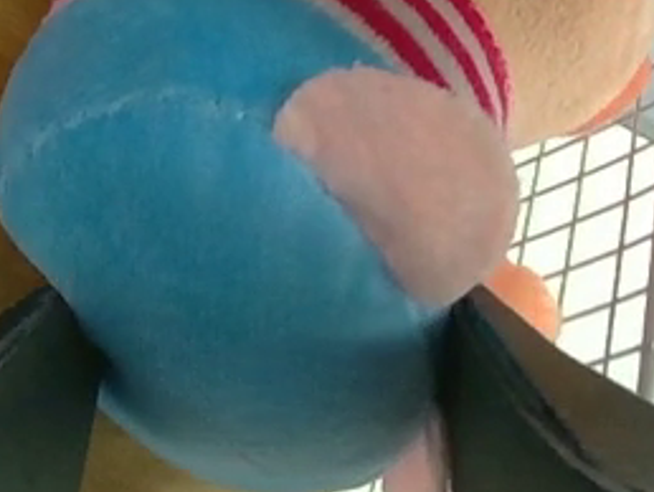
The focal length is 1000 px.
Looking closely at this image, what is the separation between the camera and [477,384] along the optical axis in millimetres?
115

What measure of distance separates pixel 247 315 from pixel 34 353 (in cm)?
2.5

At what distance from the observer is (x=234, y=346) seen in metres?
0.12

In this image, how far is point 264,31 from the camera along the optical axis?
4.33 inches

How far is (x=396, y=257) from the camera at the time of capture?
11.2cm

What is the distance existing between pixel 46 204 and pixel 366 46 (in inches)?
1.63

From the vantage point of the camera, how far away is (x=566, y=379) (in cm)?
10.2

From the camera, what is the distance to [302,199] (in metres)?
0.11

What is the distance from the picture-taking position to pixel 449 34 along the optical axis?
12.4 cm

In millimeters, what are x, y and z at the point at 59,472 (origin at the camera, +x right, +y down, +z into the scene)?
(-33, 28, 124)

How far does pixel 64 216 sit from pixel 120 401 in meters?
0.03

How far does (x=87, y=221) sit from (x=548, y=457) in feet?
0.19

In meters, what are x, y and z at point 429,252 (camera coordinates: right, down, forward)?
(0.011, 0.001, 0.111)

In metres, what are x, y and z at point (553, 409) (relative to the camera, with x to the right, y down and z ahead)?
(0.021, 0.015, 0.093)

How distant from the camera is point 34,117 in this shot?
0.11 metres

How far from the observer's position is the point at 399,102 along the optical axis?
0.354 ft

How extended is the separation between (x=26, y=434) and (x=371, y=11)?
62 mm
